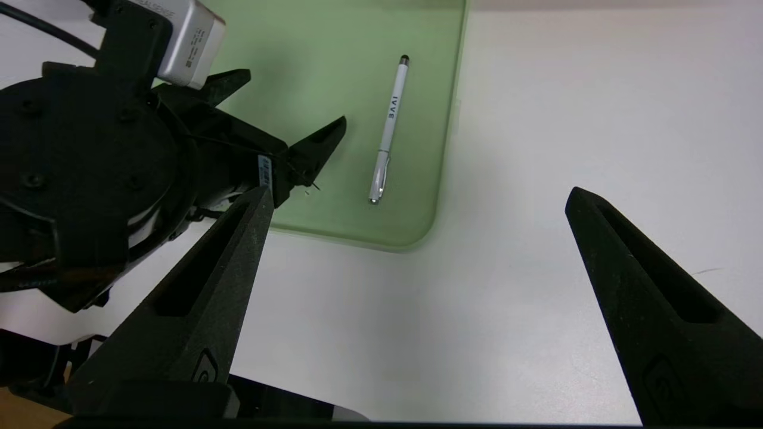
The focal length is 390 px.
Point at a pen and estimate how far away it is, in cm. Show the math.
Pixel: (388, 127)
Edges: (374, 203), (403, 55)
Span in the image = √((403 - 374)² + (203 - 55)²) = 151 px
True span ≈ 13.9 cm
Distance from the camera = focal length × true span / span in the image = 390 × 13.9 / 151 = 35.9 cm
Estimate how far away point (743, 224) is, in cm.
27.6
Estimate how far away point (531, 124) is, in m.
0.33
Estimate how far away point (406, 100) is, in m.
0.36
